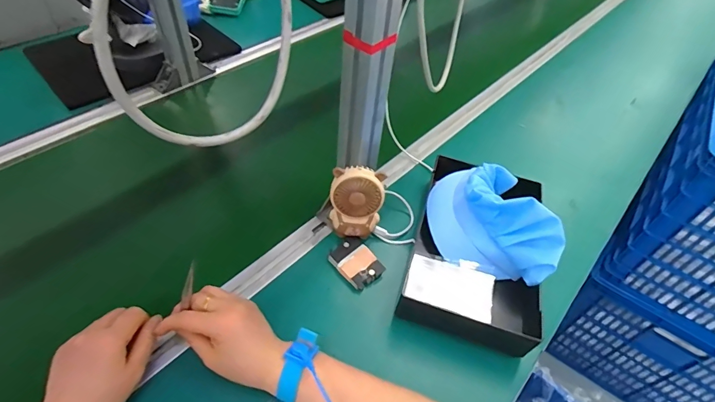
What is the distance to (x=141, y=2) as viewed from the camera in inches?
32.01

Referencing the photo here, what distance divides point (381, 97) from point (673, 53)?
1.421 m

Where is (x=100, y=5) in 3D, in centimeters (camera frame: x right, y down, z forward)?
(-13.7, -10.4, 21.1)

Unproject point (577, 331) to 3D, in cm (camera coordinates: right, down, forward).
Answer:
(67.1, 39.9, 121.3)

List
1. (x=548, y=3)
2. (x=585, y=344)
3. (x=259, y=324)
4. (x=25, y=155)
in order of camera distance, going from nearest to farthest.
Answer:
(x=259, y=324)
(x=25, y=155)
(x=585, y=344)
(x=548, y=3)

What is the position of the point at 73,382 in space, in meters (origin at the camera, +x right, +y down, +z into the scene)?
(-0.264, 0.169, 0.370)

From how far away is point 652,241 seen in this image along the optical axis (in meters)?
0.900

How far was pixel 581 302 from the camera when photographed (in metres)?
1.112

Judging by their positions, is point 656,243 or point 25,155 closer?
point 25,155

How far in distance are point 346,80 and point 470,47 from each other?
125.9 cm

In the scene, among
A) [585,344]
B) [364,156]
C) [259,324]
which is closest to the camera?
[259,324]

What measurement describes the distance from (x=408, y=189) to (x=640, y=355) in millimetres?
967

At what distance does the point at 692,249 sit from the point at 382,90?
81.5 cm

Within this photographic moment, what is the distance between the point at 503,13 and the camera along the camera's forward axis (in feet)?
5.616

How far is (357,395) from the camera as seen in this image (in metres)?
0.389

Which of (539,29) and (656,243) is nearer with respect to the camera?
(656,243)

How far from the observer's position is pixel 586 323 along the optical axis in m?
1.164

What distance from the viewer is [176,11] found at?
79.0 centimetres

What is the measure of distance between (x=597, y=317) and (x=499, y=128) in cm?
66.7

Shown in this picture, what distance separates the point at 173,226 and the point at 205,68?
396mm

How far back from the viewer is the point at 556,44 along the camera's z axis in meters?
1.097

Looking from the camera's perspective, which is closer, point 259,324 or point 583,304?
point 259,324

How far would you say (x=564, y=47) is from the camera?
1080 millimetres
